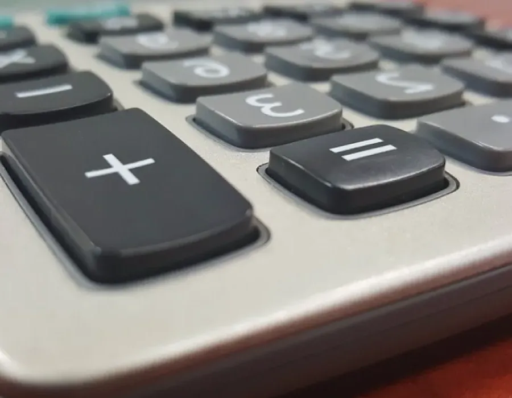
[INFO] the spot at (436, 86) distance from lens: 4 in
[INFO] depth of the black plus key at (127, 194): 3 in
